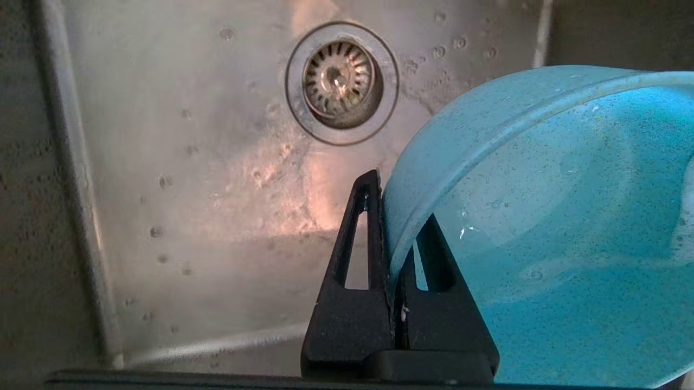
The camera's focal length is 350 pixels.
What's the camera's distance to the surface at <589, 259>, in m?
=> 0.175 m.
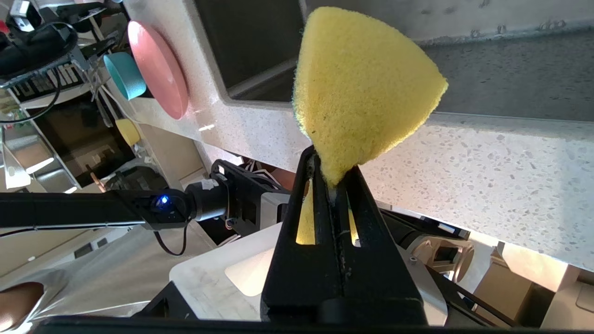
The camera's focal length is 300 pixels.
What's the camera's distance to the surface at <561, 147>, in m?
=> 0.184 m.
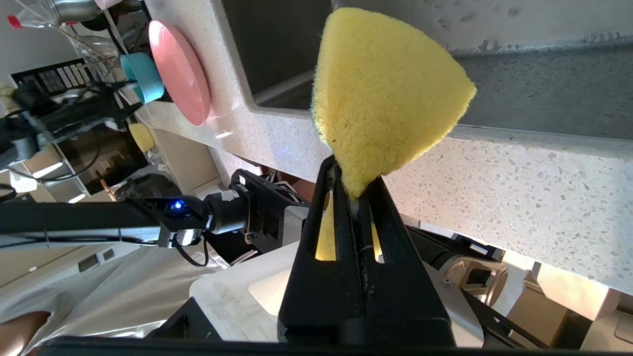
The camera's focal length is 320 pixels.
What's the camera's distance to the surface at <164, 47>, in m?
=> 0.617 m.
